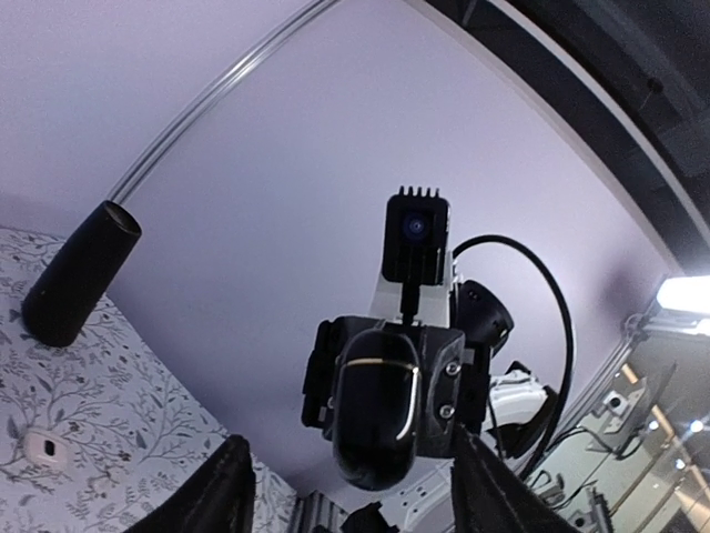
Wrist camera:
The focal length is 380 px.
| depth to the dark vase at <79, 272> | 0.396 m |
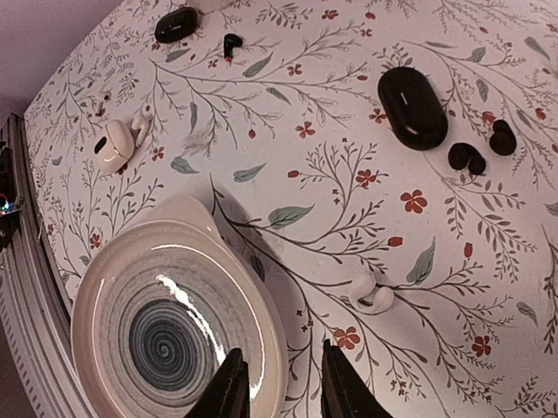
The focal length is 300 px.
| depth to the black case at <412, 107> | 0.172 m |
